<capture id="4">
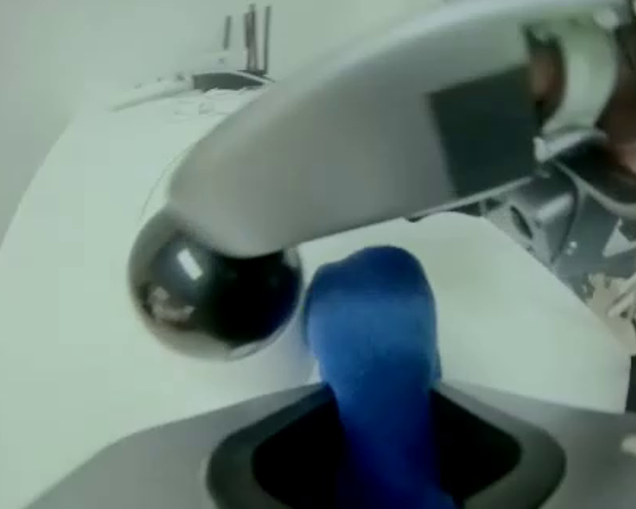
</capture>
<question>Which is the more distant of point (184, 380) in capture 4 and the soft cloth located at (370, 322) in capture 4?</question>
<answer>It would be point (184, 380) in capture 4.</answer>
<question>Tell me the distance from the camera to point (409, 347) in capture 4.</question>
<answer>Approximately 9.0 cm.</answer>
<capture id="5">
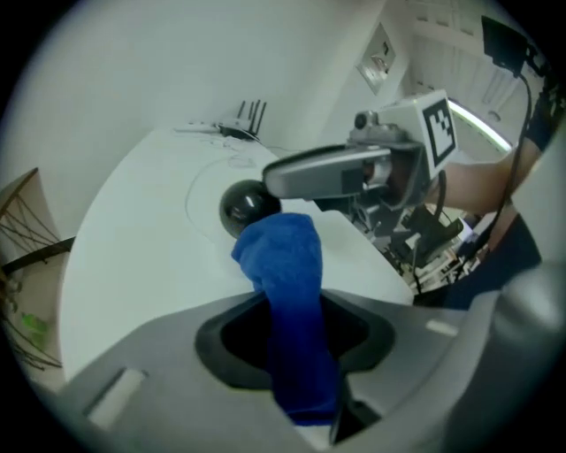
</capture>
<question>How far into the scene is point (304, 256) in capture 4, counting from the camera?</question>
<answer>Around 20.7 cm.</answer>
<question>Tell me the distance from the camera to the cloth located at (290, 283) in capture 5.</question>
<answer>That's 9.5 cm.</answer>
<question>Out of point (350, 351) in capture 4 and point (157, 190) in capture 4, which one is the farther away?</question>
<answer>Point (157, 190) in capture 4, by depth.</answer>
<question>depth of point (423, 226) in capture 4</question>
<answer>Close to 24.4 cm.</answer>
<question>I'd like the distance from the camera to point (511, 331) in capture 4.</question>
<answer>Close to 15.8 cm.</answer>
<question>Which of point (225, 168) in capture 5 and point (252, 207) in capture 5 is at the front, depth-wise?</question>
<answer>Pretty sure it's point (252, 207) in capture 5.</answer>
